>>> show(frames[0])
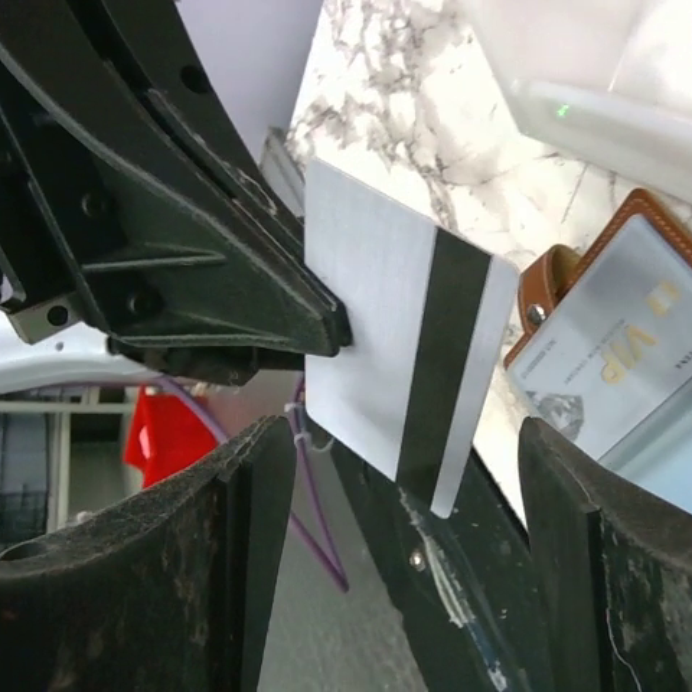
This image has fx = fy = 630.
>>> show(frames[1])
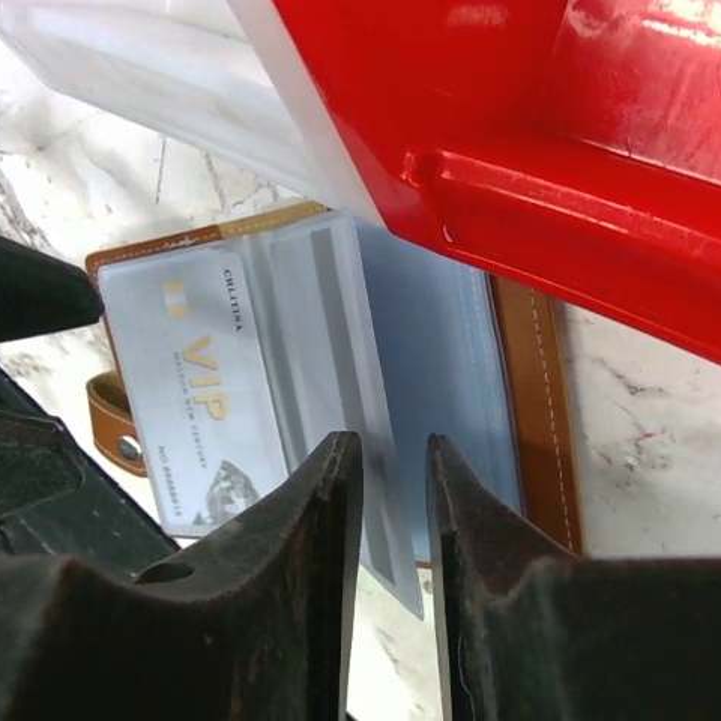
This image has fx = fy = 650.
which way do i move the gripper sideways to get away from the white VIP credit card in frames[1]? right
